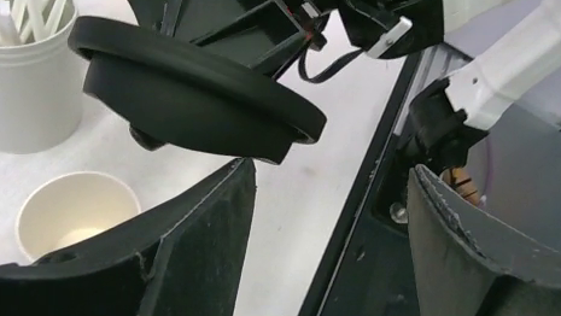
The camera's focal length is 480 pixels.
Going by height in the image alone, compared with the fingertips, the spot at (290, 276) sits lower.
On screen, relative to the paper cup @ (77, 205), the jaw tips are higher.
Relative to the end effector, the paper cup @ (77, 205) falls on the left.
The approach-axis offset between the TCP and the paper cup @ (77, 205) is 4.7 inches.
